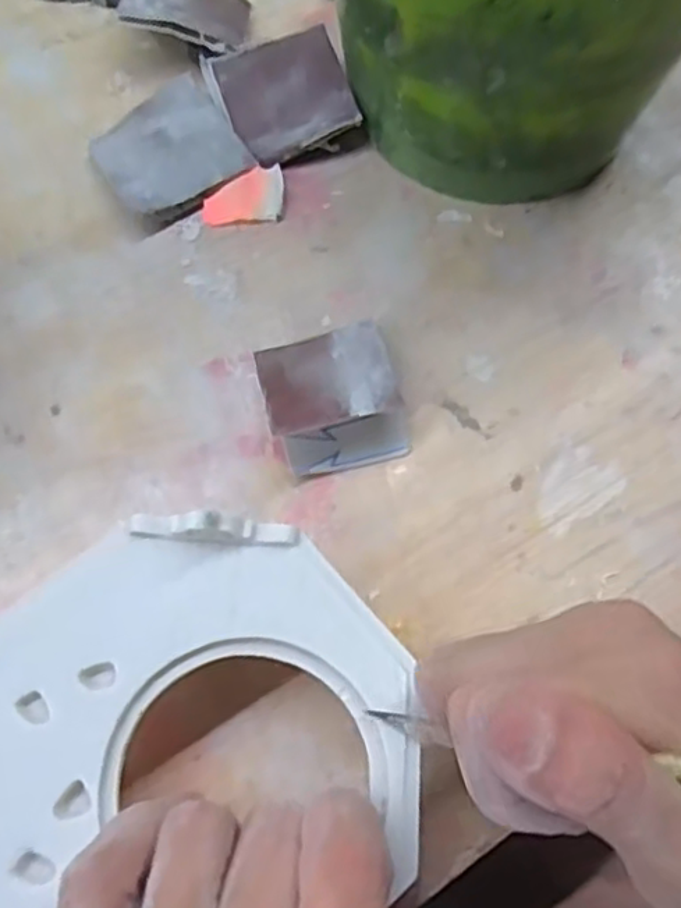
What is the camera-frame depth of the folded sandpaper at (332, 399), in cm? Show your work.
Edge pixels: (317, 336), (350, 470)
Actual span parallel to the image plane ≈ 4.6 cm
Span in pixels = √((350 − 317)² + (470 − 336)²) = 138 px
Focal length ≈ 830 px
Distance = focal length × actual span ÷ span in pixels = 830 × 4.6 ÷ 138 = 27.7 cm
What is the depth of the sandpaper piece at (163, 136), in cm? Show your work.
Edge pixels: (109, 187), (226, 111)
Actual span parallel to the image plane ≈ 5.3 cm
Span in pixels = √((226 − 109)² + (187 − 111)²) = 140 px
Distance = focal length × actual span ÷ span in pixels = 830 × 5.3 ÷ 140 = 31.4 cm
